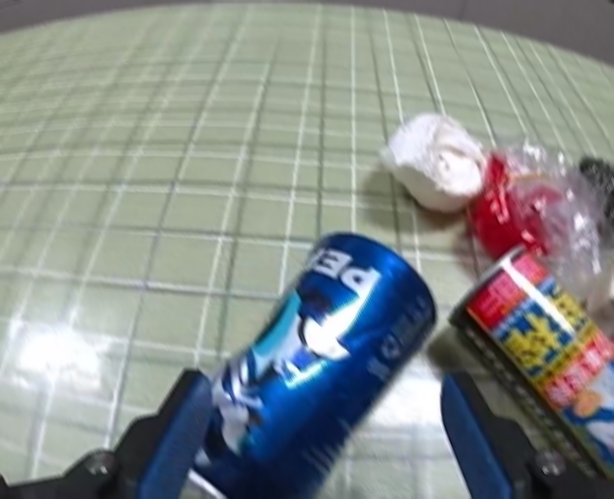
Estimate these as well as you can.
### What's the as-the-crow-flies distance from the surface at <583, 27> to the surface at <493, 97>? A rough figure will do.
160 cm

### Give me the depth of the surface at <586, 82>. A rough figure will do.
39 cm

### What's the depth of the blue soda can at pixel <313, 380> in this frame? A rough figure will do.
13 cm

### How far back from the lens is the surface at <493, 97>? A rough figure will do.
34 cm

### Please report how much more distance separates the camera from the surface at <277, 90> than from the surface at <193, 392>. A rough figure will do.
22 cm

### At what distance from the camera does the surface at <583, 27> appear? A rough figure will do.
131 cm

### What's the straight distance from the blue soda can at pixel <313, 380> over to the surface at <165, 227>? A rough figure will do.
15 cm

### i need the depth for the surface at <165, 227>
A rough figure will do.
24 cm

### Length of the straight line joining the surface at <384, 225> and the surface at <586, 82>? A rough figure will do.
37 cm

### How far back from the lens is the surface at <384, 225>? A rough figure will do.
24 cm

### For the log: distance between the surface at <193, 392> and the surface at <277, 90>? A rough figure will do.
27 cm

